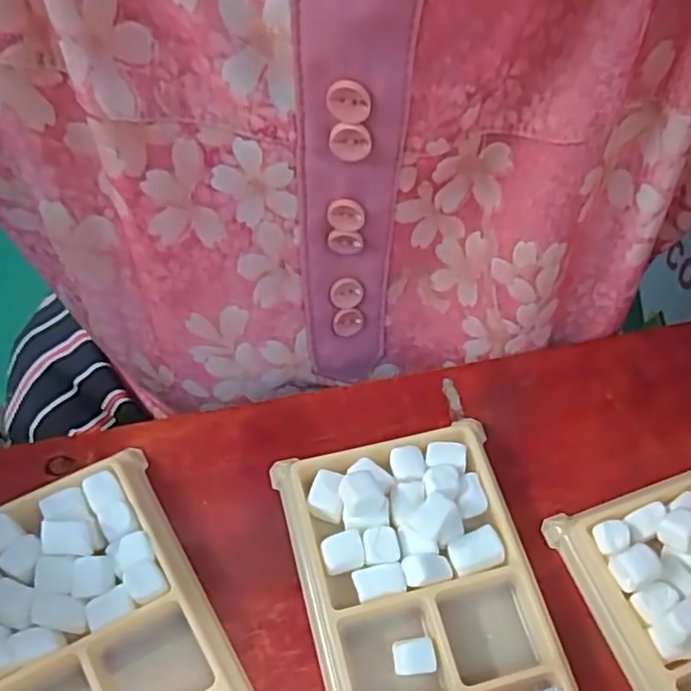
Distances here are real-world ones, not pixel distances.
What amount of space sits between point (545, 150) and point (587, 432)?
3.98 inches

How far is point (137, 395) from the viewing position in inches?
16.27

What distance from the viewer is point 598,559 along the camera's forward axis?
0.20 metres

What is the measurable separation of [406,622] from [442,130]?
0.513 ft

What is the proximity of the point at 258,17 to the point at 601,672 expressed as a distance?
218 millimetres

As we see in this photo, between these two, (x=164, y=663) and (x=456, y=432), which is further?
(x=456, y=432)

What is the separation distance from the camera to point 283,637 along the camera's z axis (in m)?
0.20

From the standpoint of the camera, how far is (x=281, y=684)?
0.19m

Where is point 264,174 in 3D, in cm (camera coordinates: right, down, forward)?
(-2.5, -5.1, 23.4)

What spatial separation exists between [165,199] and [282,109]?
46 mm

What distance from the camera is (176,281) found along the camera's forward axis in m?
0.25

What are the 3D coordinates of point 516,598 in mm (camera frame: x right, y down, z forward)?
(59, 87, 206)

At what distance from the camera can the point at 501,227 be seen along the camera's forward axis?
9.52 inches

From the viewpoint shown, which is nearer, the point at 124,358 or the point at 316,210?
the point at 316,210

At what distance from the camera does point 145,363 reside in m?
0.29

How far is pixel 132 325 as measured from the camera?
27.8 cm

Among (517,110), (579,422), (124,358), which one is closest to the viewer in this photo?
(517,110)

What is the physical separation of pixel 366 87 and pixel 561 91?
0.186ft

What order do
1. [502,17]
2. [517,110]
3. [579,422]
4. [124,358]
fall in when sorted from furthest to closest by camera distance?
1. [124,358]
2. [579,422]
3. [517,110]
4. [502,17]

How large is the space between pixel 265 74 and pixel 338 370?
0.11m

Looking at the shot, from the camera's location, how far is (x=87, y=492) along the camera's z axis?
0.749ft

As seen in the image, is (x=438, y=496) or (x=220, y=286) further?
(x=220, y=286)

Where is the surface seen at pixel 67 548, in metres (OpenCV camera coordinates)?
(-0.089, 0.067, 0.210)
